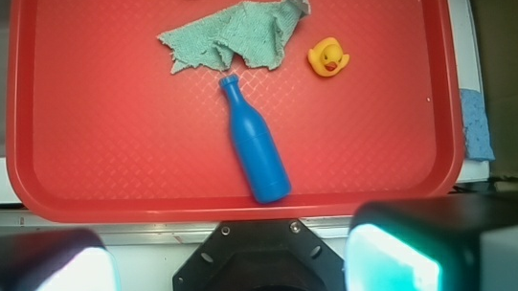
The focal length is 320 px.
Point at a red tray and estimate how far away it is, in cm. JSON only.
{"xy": [41, 93], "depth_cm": 28.1}
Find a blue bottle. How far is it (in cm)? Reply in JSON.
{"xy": [253, 138], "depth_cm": 25.3}
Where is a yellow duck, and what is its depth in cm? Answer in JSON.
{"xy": [327, 56], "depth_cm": 26.2}
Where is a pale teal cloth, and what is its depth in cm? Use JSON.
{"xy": [236, 32], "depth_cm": 27.3}
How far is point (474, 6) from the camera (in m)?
0.301
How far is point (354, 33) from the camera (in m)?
0.290
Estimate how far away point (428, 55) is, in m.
0.291
